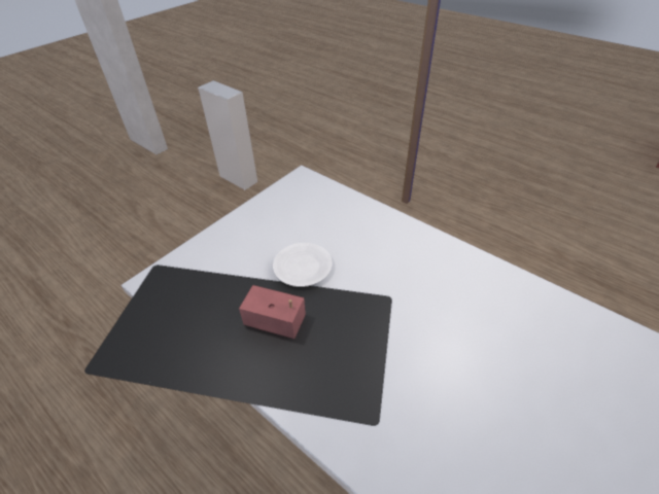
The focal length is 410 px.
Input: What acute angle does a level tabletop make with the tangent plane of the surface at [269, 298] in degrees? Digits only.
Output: 1
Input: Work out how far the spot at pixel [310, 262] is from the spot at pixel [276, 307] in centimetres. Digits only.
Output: 19.1
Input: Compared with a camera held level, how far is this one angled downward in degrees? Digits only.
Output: 45
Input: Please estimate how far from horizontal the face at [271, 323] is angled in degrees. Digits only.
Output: 90
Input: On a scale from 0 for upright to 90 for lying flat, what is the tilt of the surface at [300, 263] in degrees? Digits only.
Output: 90
